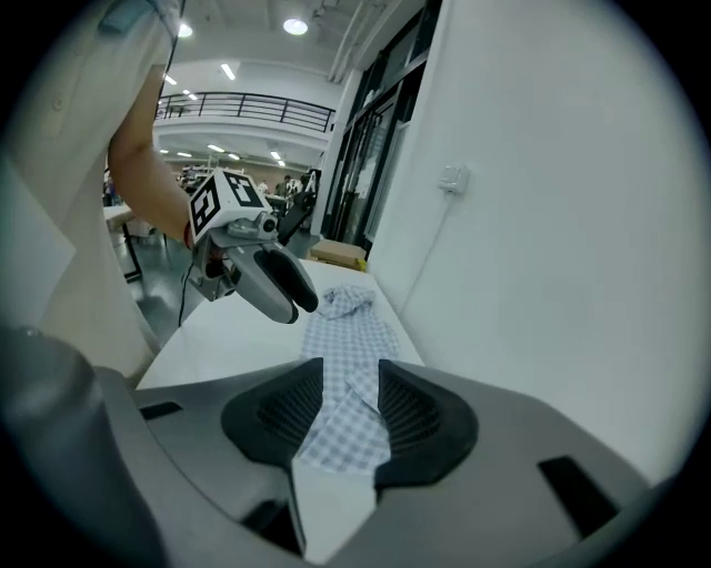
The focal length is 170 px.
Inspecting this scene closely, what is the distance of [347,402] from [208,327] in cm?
33.6

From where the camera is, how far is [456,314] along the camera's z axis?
41.6 centimetres

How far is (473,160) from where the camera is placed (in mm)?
379

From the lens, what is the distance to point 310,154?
13.471 feet

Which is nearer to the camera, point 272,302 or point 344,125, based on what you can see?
point 272,302

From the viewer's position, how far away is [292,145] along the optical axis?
3.849 m

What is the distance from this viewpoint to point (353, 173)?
2.215m

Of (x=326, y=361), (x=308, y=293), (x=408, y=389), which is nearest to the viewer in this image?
(x=408, y=389)

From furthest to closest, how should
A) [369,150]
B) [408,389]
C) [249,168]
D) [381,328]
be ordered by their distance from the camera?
[249,168], [369,150], [381,328], [408,389]

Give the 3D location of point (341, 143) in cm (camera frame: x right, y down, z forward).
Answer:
(-24.6, -320.3, 329.6)

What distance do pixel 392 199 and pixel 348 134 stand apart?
3.458 metres

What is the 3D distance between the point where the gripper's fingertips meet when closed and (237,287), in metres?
0.129

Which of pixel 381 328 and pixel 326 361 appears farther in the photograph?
pixel 381 328

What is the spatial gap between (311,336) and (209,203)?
1.107ft

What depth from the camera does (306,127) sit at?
11.634 feet

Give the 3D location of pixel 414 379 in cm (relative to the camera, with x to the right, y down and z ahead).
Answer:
(2.9, 4.7, 6.8)

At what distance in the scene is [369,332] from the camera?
1.490ft

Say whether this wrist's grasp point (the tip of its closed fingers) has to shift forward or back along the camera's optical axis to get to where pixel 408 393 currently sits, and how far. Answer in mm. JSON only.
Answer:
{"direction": "back", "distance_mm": 40}

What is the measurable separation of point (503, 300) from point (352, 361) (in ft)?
1.212

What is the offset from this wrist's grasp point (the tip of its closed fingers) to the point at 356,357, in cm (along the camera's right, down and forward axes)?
(1.6, 12.5, 25.4)

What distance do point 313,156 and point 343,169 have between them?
7.098 feet

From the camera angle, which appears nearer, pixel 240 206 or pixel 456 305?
pixel 240 206

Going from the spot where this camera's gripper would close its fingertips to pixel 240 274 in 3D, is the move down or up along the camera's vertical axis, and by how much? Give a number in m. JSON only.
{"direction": "up", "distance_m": 0.058}

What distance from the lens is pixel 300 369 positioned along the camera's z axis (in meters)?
0.084

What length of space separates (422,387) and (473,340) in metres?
0.413

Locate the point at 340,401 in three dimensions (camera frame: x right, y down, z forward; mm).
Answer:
(-21, 216, 260)

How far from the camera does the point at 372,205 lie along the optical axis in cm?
169.2
